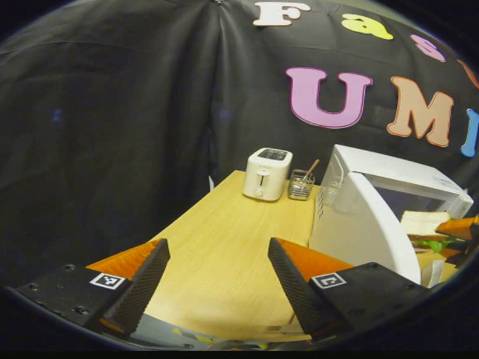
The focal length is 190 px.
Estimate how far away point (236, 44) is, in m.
0.64
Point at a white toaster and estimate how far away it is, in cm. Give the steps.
Location: (270, 161)
Opposite edges: (246, 169), (287, 178)
Span in pixels = √((287 - 246)² + (178 - 169)²) = 42 px
True span ≈ 12.4 cm
Depth = focal length × true span / span in pixels = 190 × 12.4 / 42 = 56.1 cm
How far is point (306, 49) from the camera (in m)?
0.52
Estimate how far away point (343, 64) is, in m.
0.47
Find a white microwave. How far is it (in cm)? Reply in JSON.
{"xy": [377, 185], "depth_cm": 24.9}
